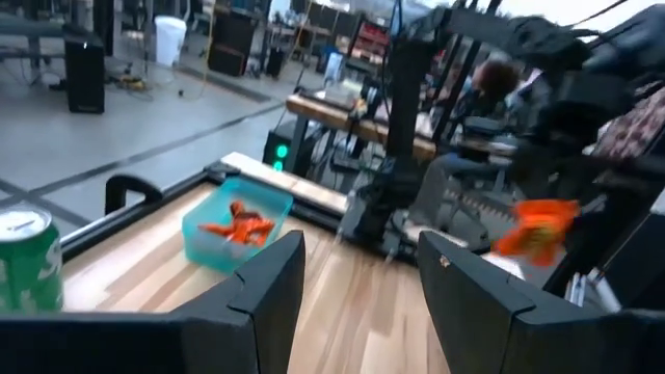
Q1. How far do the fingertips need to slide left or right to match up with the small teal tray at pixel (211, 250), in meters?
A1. Probably 0.192 m left.

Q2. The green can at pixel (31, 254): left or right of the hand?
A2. That's left.

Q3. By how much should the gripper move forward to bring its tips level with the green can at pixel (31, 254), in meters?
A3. Estimated 0.175 m.

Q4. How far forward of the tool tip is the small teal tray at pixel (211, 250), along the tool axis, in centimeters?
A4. Still 33.5 cm.

